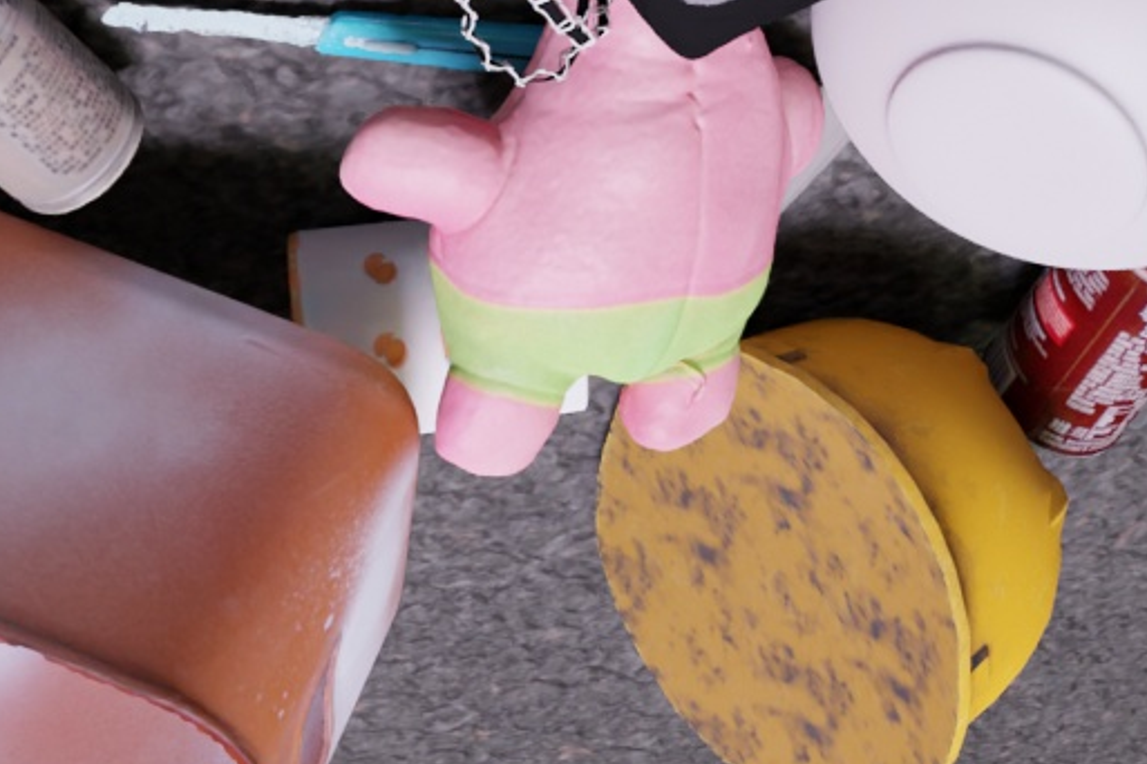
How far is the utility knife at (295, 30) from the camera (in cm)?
70.6
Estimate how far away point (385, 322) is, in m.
0.739
